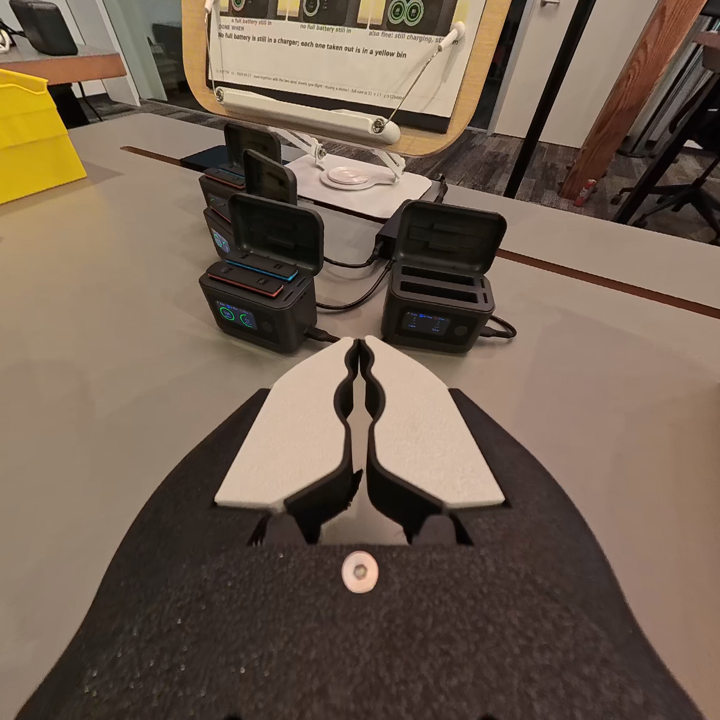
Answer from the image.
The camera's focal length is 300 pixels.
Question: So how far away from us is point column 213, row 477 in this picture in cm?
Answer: Depth: 6.9cm.

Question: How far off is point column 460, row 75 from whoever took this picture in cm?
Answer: That's 26.0cm.

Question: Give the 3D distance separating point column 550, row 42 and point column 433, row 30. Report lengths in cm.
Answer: My estimate is 371.1cm.

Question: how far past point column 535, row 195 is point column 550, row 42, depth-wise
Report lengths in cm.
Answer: It's 41.9cm farther away.

